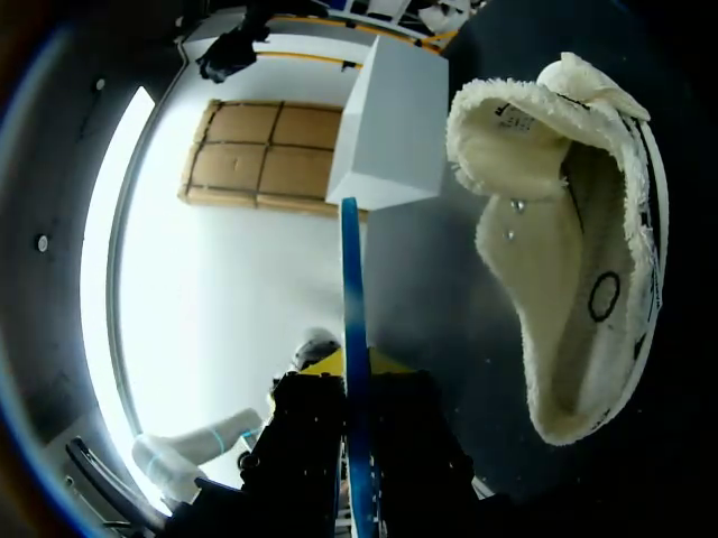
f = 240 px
How far are the white shoebox near (392, 129) and point (515, 214) from each other? (in inches) Number only.

10.5

Please tell me whether point (245, 93) or the white shoebox near (392, 129) is farther from the camera.

point (245, 93)

the camera and point (258, 98) less than 130 in apart?

Yes

